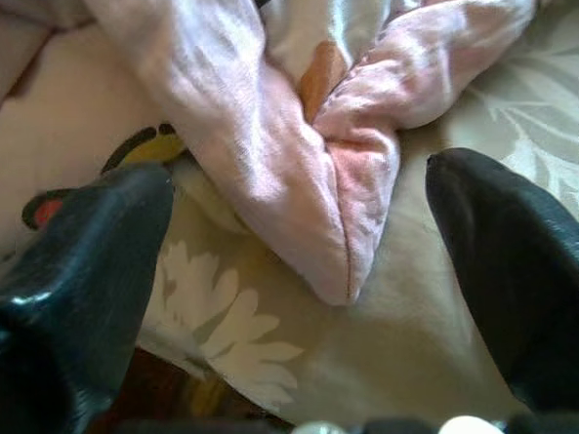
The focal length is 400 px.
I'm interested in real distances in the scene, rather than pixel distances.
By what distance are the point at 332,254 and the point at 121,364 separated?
7.4 centimetres

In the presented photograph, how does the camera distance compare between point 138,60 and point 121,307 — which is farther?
point 138,60

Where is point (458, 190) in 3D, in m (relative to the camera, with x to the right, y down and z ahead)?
(0.035, -0.006, 0.081)

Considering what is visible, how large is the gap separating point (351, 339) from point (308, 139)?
7.7 centimetres

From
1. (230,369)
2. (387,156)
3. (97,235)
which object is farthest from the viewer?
(230,369)

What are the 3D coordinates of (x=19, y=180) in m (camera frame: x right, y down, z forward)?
(-0.098, -0.013, 0.141)

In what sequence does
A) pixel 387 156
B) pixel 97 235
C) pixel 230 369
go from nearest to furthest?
pixel 97 235
pixel 387 156
pixel 230 369

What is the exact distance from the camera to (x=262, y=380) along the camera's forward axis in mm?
165

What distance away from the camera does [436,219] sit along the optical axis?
0.322 ft

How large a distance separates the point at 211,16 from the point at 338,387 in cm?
13.9

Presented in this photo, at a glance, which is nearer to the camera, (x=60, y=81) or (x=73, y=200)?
(x=73, y=200)

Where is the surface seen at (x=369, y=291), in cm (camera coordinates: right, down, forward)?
(2.9, 2.7, 14.0)

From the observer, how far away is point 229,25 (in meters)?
0.114

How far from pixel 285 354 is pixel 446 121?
11.3 centimetres

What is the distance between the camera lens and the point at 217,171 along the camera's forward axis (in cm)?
11.8

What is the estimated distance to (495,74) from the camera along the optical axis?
159 millimetres

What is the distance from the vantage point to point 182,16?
0.106 metres

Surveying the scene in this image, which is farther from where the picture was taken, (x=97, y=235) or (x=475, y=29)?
(x=475, y=29)

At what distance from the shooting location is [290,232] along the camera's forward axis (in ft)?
0.415

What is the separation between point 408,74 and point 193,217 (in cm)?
9.5

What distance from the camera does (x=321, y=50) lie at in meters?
0.124

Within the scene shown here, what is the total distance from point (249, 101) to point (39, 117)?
7.8 cm

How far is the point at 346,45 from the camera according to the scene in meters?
0.125
